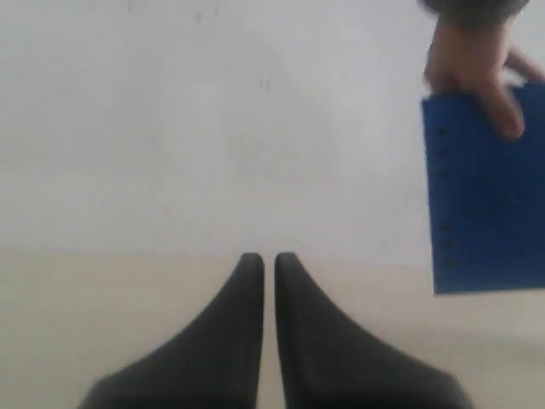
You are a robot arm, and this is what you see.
point 111,189 depth estimate: 64.0cm.
point 198,81 depth estimate: 61.0cm.
point 290,326 depth estimate: 7.9cm.
point 339,114 depth estimate: 66.2cm.
point 279,200 depth estimate: 69.3cm.
